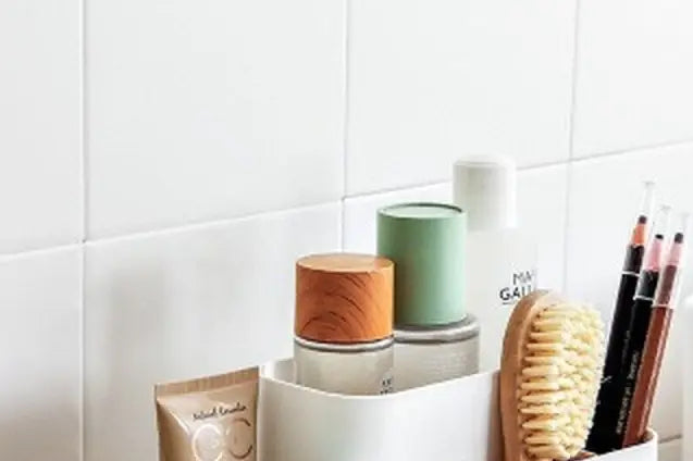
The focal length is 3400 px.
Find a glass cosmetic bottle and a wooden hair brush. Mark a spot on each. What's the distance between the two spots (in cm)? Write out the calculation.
Glass cosmetic bottle: at (494, 248), depth ≈ 159.8 cm
Wooden hair brush: at (547, 382), depth ≈ 153.0 cm
Gap in the image plane ≈ 6.8 cm
Depth gap = 159.8 - 153.0 = 6.8 cm
Distance = sqrt(gap in the image plane^2 + depth gap^2) = sqrt(6.8^2 + 6.8^2) = 9.6 cm
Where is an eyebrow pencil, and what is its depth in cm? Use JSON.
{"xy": [620, 323], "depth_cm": 162.0}
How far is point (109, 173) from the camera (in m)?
1.554
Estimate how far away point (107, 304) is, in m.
1.573
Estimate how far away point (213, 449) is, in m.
1.508
